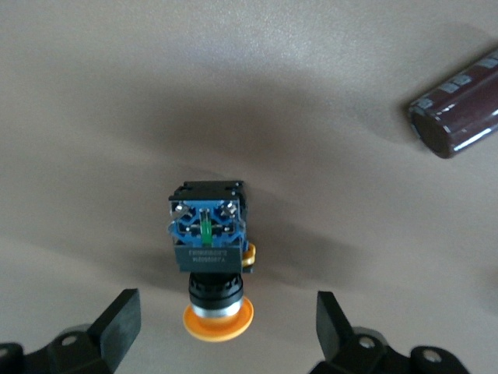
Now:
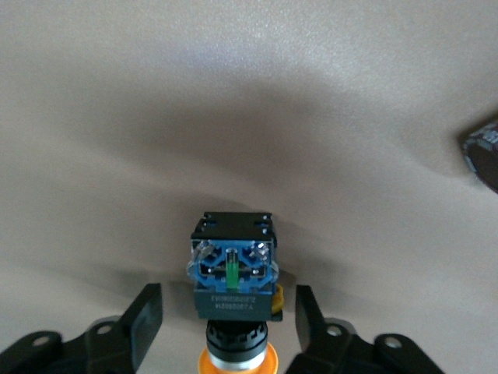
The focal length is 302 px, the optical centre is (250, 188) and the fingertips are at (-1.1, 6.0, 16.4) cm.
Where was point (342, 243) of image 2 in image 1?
[314, 211]
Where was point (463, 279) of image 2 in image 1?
[418, 237]
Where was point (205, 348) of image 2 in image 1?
[189, 304]
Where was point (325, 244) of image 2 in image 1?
[303, 215]
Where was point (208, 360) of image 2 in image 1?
[192, 312]
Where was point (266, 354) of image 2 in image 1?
[242, 304]
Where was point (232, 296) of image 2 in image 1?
[207, 250]
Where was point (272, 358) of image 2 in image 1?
[248, 308]
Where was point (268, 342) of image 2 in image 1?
[243, 295]
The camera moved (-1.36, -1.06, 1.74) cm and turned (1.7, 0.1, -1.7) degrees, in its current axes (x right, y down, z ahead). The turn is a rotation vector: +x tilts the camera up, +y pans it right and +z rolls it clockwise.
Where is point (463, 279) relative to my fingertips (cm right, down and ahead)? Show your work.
Same point in image 1: (418, 237)
Lens distortion: small
Without the rotation = (418, 237) rotated by (-1.7, -0.1, 1.7) degrees = (417, 251)
Parallax in x = 417 − 463 = -46 px
Pixels from centre = 417 − 250 = 167 px
Depth = (focal length × move right − pixels from centre × move ahead) ÷ parallax = (302 × (-1.36) − 167 × 1.74) ÷ (-46) = (-410.72 − 290.58) ÷ (-46) = -701.3 ÷ (-46) = 15.2 cm
Right of the camera = (x − centre x) × depth ÷ focal length = (463 − 250) × 15.2 ÷ 302 = 10.7 cm
Down from the camera = (y − centre y) × depth ÷ focal length = (279 − 188) × 15.2 ÷ 302 = 4.6 cm
Offset = (right, down, depth) − fingertips = (10.7, 4.6, 15.2) − (-1.1, 6.0, 16.4) = (11.8, -1.4, -1.2) cm
Between the fingers? no
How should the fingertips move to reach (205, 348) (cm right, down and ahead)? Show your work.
Same point in image 1: (189, 304)
Lens distortion: small
Without the rotation = (189, 304) rotated by (-1.7, -0.1, 1.7) degrees = (184, 313)
Parallax in y = 313 − 348 = -35 px
Pixels from centre = 313 − 188 = 125 px
Depth = (focal length × move down − pixels from centre × move ahead) ÷ parallax = (302 × (-1.06) − 125 × 1.74) ÷ (-35) = (-320.12 − 217.5) ÷ (-35) = -537.62 ÷ (-35) = 15.4 cm
Right of the camera = (x − centre x) × depth ÷ focal length = (205 − 250) × 15.4 ÷ 302 = -2.3 cm
Down from the camera = (y − centre y) × depth ÷ focal length = (348 − 188) × 15.4 ÷ 302 = 8.2 cm
Offset = (right, down, depth) − fingertips = (-2.3, 8.2, 15.4) − (-1.1, 6.0, 16.4) = (-1.2, 2.2, -1.0) cm
Between the fingers? no
